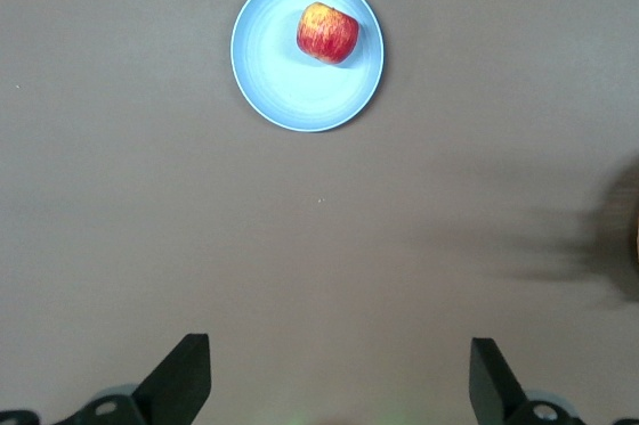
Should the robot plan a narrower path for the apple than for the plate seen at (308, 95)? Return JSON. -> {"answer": "yes"}
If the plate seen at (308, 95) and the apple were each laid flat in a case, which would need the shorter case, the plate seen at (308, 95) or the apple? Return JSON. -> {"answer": "the apple"}
